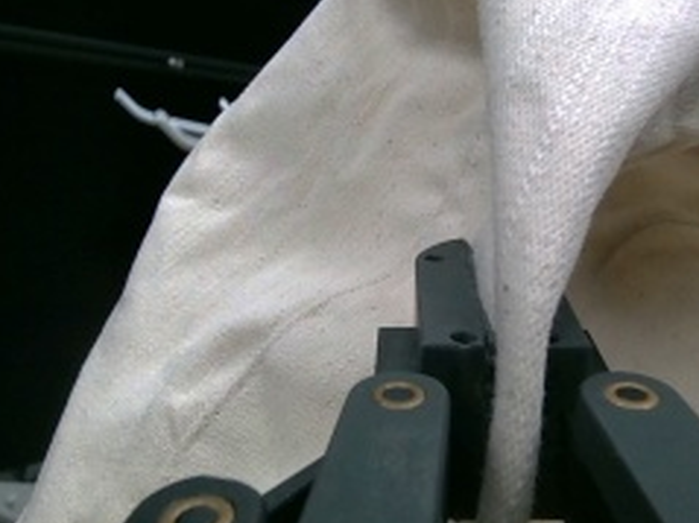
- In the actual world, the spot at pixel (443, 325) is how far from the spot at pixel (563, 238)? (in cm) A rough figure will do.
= 2
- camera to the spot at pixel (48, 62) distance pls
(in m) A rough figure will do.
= 0.97
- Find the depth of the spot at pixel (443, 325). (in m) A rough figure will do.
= 0.08
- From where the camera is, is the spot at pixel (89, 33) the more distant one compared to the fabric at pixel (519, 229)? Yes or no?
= yes
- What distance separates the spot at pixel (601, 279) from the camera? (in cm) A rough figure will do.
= 17
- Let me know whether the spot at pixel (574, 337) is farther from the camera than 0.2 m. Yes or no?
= no
